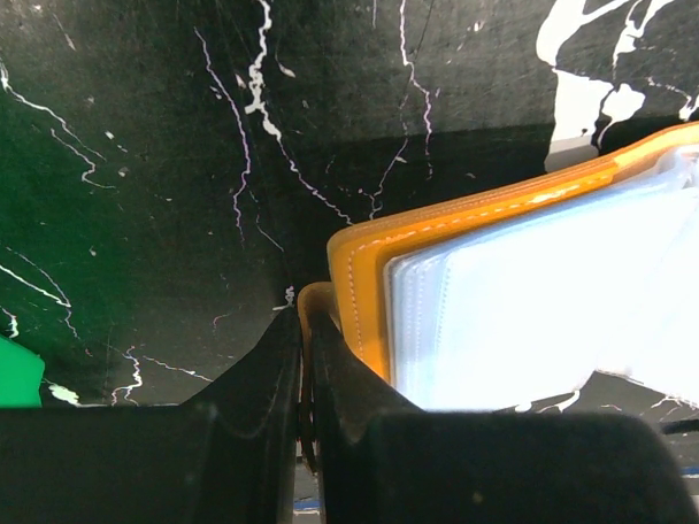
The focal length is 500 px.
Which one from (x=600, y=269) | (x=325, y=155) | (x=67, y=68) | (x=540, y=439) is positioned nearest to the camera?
(x=540, y=439)

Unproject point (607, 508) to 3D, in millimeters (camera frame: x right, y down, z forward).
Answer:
(16, 15, 31)

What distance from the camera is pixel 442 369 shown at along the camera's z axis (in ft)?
0.462

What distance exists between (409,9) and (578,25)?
0.029 meters

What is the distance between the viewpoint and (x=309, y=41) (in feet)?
0.274

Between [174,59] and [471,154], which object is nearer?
[174,59]

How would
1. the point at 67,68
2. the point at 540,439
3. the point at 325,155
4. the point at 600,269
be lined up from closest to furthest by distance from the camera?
the point at 540,439
the point at 67,68
the point at 325,155
the point at 600,269

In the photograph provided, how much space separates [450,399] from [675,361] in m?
0.068

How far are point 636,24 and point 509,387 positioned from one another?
0.111 metres

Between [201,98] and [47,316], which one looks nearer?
[201,98]

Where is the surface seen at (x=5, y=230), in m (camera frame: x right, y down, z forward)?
(-0.081, -0.007, 0.110)

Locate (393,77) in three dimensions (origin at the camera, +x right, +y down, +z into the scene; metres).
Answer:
(0.008, -0.033, 0.090)

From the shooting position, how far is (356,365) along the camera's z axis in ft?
0.326

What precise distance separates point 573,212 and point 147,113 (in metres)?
0.088

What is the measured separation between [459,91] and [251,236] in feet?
0.187

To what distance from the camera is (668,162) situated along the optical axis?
107 mm

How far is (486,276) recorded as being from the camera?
0.115 metres

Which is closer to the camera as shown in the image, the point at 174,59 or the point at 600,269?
the point at 174,59

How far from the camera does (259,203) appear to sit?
11.1 centimetres

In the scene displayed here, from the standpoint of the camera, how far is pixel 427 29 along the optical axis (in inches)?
3.31

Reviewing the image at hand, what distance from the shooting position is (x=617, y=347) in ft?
0.520

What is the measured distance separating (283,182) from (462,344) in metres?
0.065

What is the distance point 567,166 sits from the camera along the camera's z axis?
0.111 metres
